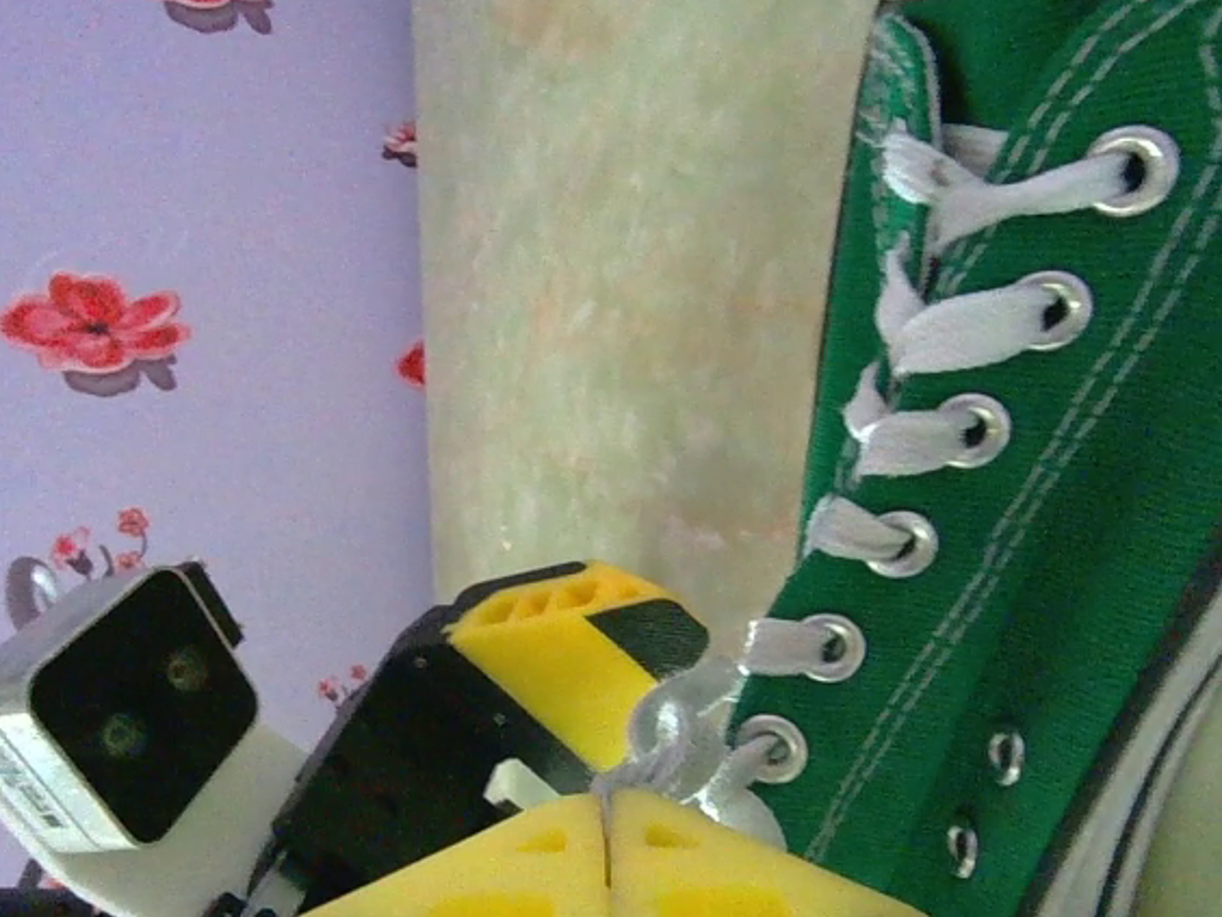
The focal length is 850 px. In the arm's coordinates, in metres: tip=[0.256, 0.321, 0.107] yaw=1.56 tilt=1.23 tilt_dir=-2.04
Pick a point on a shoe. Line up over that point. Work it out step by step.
Shoe: at (1041, 538)
Spot straight below the gripper: (1023, 761)
Error right in the picture: about 0.007 m
Error up in the picture: about 0.031 m
Picture right, in the arm's axes = (cos(yaw), sin(yaw)) = (cos(1.56), sin(1.56)) = (0.011, 1.000)
Picture up, in the arm's axes = (-sin(yaw), cos(yaw)) = (-1.000, 0.011)
Move = error right * picture right + error up * picture up = 0.007 * (0.011, 1.000) + 0.031 * (-1.000, 0.011) = (-0.031, 0.007) m
Target = tip + move = (0.256, 0.321) + (-0.031, 0.007) = (0.225, 0.328) m
Distance to move = sqrt((-0.031)^2 + 0.007^2) = 0.032 m
Lined up to begin with (within 0.02 m)? 0.032 >= 0.02, so no
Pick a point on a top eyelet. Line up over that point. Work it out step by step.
Top eyelet: at (1151, 148)
Spot straight below the gripper: (1023, 761)
Error right in the picture: about 0.024 m
Error up in the picture: about 0.073 m
Picture right, in the arm's axes = (cos(yaw), sin(yaw)) = (cos(1.56), sin(1.56)) = (0.011, 1.000)
Picture up, in the arm's axes = (-sin(yaw), cos(yaw)) = (-1.000, 0.011)
Move = error right * picture right + error up * picture up = 0.024 * (0.011, 1.000) + 0.073 * (-1.000, 0.011) = (-0.073, 0.025) m
Target = tip + move = (0.256, 0.321) + (-0.073, 0.025) = (0.183, 0.346) m
Distance to move = sqrt((-0.073)^2 + 0.025^2) = 0.077 m
Lined up to begin with (within 0.02 m)? 0.077 >= 0.02, so no
